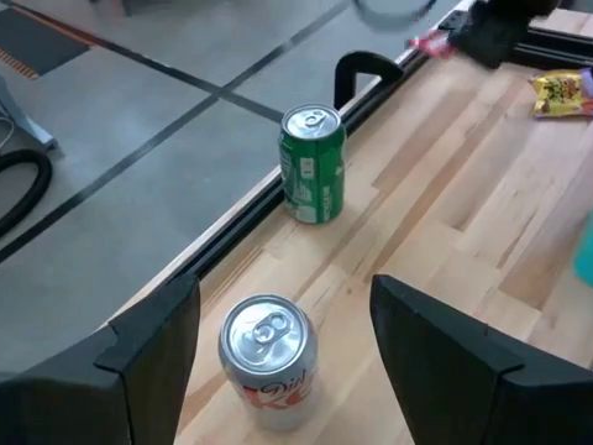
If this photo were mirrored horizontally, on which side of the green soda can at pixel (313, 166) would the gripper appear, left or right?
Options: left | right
right
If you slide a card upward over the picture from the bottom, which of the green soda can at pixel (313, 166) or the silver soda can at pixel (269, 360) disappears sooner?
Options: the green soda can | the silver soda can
the silver soda can
